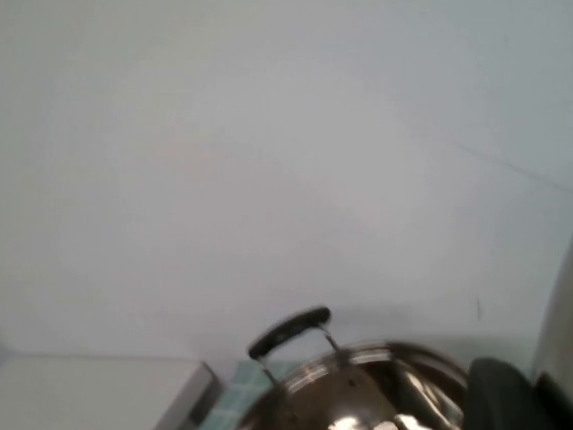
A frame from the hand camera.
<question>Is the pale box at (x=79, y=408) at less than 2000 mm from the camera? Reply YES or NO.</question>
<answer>YES</answer>
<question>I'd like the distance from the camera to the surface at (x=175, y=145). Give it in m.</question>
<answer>About 0.59 m</answer>
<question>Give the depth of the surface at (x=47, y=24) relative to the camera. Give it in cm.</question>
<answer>About 58 cm</answer>
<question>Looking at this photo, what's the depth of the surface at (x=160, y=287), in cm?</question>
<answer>About 77 cm</answer>
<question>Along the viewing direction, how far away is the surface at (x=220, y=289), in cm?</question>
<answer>About 71 cm</answer>
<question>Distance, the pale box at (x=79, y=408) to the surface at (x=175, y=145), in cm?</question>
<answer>About 53 cm</answer>
